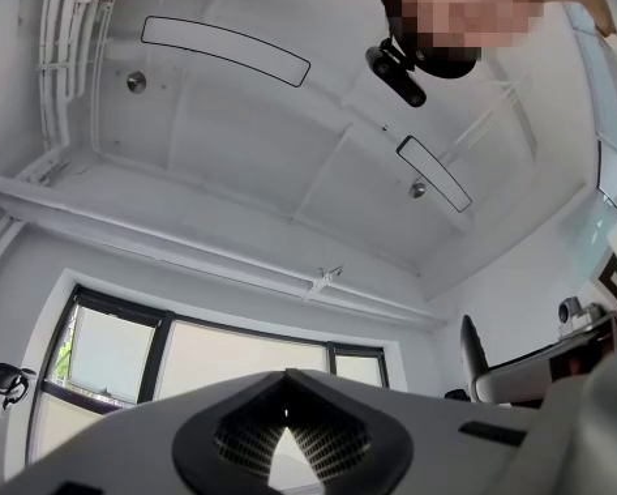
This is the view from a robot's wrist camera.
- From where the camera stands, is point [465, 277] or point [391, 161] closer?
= point [391, 161]
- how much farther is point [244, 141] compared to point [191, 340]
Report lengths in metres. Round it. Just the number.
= 0.5
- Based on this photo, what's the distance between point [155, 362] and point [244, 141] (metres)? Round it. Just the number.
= 2.2
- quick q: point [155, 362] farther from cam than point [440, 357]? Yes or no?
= no
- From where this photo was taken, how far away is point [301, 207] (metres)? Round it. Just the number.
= 2.3
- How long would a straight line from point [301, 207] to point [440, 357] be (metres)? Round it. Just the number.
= 3.0
